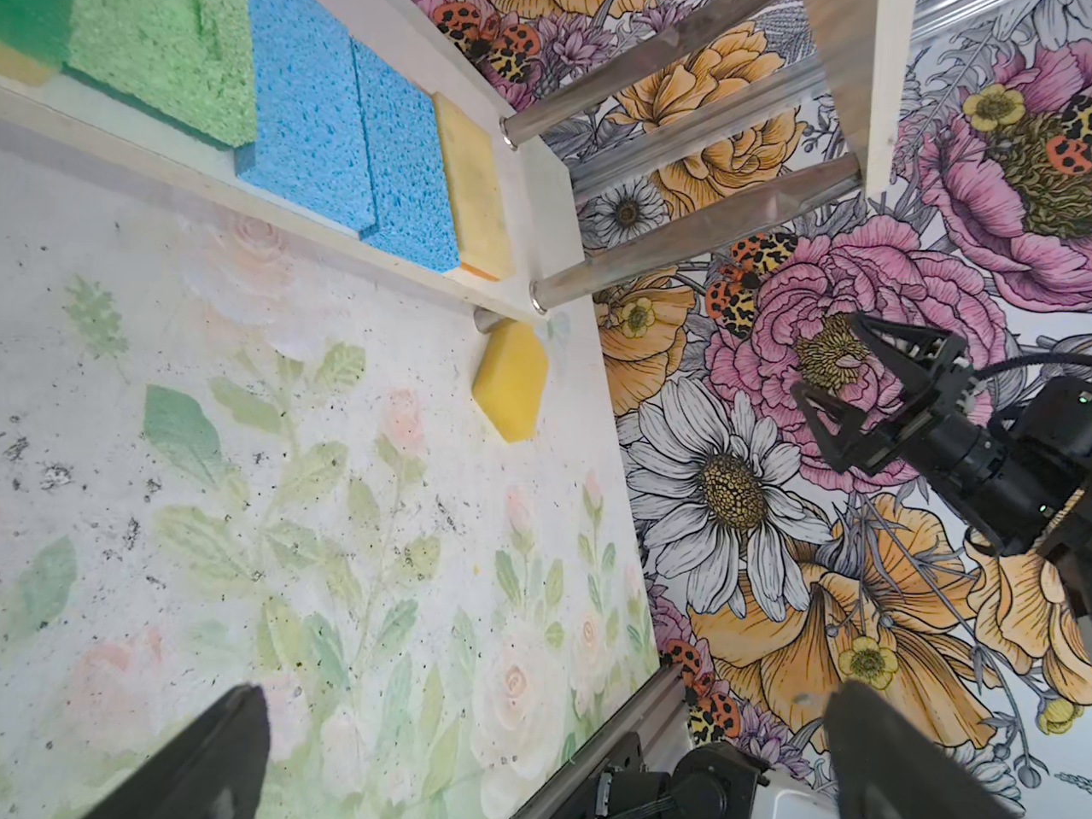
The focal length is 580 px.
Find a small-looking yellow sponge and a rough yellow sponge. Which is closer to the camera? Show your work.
Small-looking yellow sponge: at (511, 377), depth ~ 53.5 cm
Rough yellow sponge: at (465, 142), depth ~ 42.7 cm
Comparison: 42.7 < 53.5
Answer: rough yellow sponge
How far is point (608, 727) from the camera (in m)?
0.592
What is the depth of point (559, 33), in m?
0.702
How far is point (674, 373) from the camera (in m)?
0.886
